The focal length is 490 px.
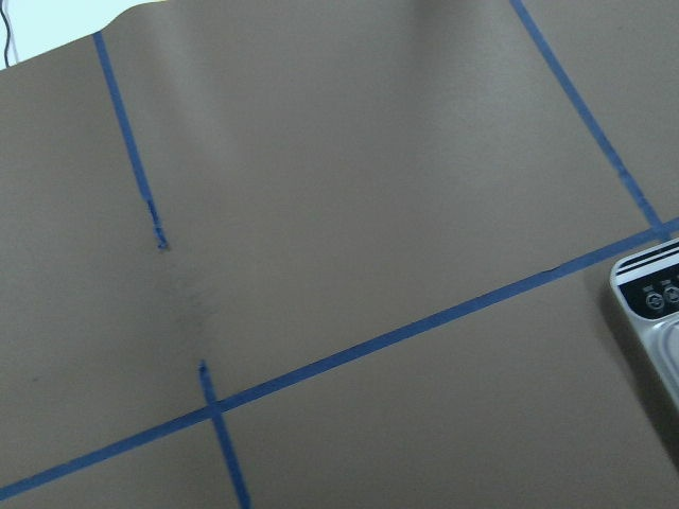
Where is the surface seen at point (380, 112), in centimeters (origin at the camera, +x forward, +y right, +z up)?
(45.9, 3.7, 13.4)

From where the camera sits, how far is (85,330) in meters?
0.44

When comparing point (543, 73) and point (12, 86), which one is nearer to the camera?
point (543, 73)

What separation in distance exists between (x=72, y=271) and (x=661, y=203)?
0.52 meters

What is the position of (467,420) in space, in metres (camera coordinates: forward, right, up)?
(0.389, 0.100, -0.129)

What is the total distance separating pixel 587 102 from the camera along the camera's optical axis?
442 mm

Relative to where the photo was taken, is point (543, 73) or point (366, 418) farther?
point (543, 73)

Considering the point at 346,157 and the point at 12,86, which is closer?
the point at 346,157

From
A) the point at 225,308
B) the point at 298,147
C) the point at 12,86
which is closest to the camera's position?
the point at 225,308

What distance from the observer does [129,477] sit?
403mm

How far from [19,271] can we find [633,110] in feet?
1.89

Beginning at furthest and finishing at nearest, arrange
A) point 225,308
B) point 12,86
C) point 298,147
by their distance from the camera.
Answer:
point 12,86 → point 298,147 → point 225,308

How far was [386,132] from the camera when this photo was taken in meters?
0.45

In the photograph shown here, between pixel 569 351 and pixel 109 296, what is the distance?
0.39 m

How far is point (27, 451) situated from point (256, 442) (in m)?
0.20

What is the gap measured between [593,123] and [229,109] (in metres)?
0.33

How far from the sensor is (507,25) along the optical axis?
0.47m

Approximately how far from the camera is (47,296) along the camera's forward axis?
447 millimetres

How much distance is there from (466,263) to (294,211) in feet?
0.52

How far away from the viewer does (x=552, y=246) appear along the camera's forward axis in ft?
1.36

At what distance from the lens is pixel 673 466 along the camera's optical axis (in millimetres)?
367

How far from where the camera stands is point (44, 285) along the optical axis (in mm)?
450

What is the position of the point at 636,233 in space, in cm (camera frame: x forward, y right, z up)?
(41.0, 24.7, 2.0)
